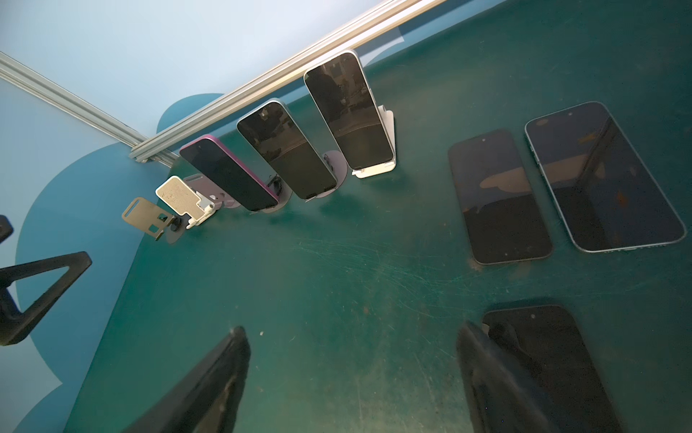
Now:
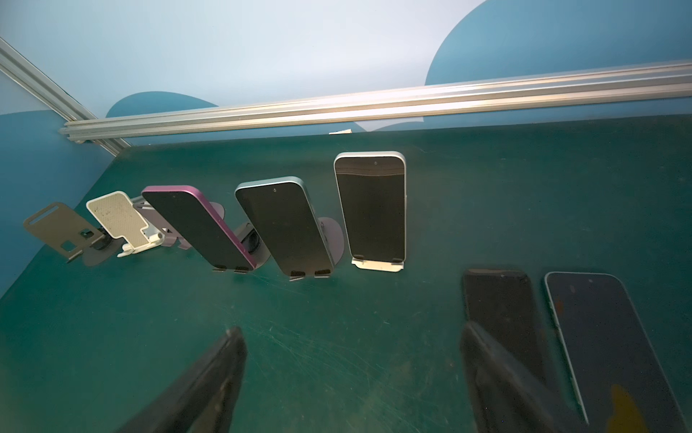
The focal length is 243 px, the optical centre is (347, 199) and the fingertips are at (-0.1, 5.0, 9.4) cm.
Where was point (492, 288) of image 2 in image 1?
[475, 150]
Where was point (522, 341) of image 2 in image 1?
[506, 185]
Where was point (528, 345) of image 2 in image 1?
[512, 187]
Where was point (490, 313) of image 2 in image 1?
[476, 172]
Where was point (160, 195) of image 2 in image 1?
[191, 150]
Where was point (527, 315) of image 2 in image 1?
[509, 164]
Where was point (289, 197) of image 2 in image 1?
[280, 123]
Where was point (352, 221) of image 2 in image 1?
[342, 138]
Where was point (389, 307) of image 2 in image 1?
[388, 199]
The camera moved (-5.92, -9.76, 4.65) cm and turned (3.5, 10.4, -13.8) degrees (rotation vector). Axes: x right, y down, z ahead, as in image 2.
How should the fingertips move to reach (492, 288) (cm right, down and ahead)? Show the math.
Match in image 1: (475, 150)
Lens distortion: small, but non-square pixels can throw off triangulation
Depth ≈ 28.1 cm
Right of the camera ≈ 16.7 cm
Down from the camera ≈ 9.6 cm
From the fingertips = (right, down, depth) - fingertips = (16.7, 9.6, 28.1) - (-0.1, 5.0, 9.4) = (16.8, 4.6, 18.7) cm
Between the fingers? no
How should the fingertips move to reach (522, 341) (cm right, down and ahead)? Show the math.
Match in image 1: (506, 185)
Lens distortion: small, but non-square pixels can throw off triangulation
Depth ≈ 25.1 cm
Right of the camera ≈ 18.0 cm
Down from the camera ≈ 13.7 cm
From the fingertips = (right, down, depth) - fingertips = (18.0, 13.7, 25.1) - (-0.1, 5.0, 9.4) = (18.1, 8.7, 15.7) cm
Between the fingers? no
